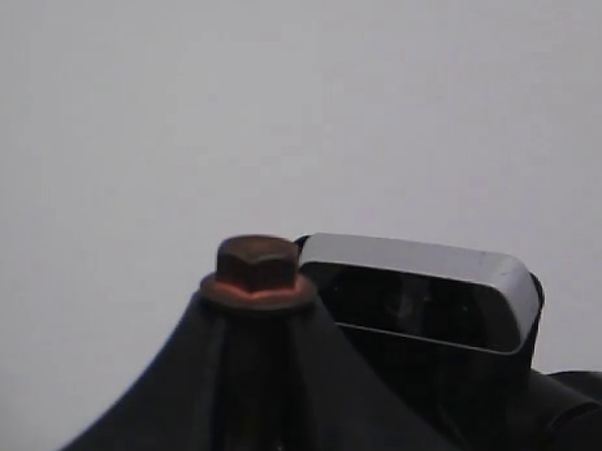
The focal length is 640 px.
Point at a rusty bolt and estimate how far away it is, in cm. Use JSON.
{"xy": [256, 265], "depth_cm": 10.6}
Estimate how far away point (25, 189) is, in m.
0.675
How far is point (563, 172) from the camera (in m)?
0.575
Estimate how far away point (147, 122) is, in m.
0.649
